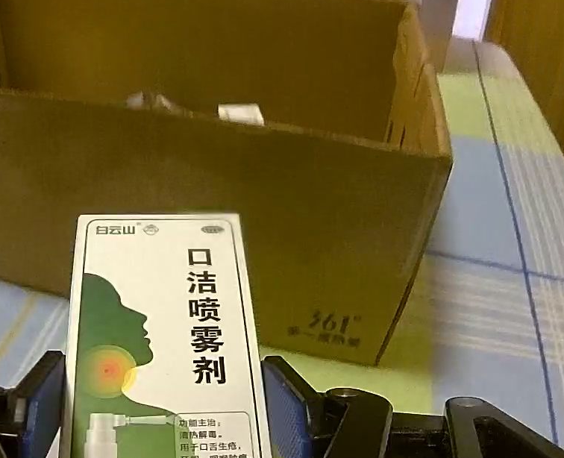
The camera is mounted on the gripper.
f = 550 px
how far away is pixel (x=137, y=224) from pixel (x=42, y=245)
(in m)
0.128 meters
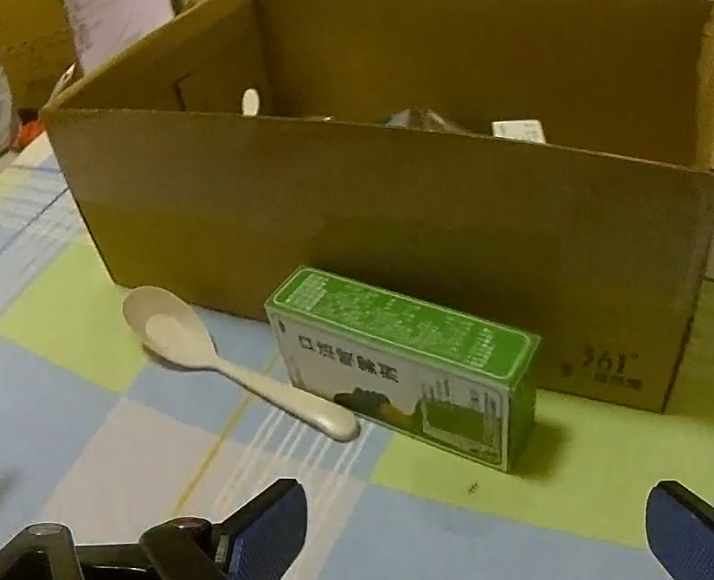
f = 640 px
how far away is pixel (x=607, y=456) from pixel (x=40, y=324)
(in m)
0.345 meters
